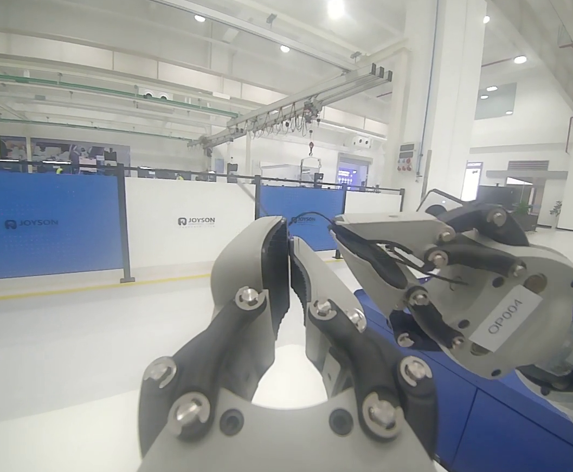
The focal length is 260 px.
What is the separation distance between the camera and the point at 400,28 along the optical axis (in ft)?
14.347

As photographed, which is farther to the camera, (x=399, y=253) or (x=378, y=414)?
(x=399, y=253)

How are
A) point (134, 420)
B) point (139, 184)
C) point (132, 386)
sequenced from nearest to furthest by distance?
point (134, 420) → point (132, 386) → point (139, 184)

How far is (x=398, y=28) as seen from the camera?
4369mm

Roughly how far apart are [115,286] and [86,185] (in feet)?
3.248

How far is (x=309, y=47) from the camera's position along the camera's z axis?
4.306m

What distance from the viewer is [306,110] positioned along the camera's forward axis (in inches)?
208.02

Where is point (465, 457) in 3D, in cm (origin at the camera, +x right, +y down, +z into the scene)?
(30.2, 37.4, 39.2)

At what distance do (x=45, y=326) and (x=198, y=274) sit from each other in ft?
4.665

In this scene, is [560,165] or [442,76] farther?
[560,165]

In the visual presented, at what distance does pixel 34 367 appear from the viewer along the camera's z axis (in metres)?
1.379

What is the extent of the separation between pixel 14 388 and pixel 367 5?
614.2 centimetres

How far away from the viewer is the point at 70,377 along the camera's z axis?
1.351 meters

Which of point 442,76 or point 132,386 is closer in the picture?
point 132,386

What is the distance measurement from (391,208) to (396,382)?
15.468ft

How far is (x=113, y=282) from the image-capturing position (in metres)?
2.620

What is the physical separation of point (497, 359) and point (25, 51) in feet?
20.807

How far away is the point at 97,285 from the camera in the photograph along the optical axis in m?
2.513

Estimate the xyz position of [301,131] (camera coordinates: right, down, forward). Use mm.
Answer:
(321, -2192, 5488)

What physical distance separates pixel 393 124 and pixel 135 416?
16.391ft

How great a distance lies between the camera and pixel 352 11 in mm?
4210

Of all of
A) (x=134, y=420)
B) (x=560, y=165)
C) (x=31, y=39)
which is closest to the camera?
(x=134, y=420)

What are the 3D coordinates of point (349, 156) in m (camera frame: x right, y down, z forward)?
(1.355, -1.693, 5.539)
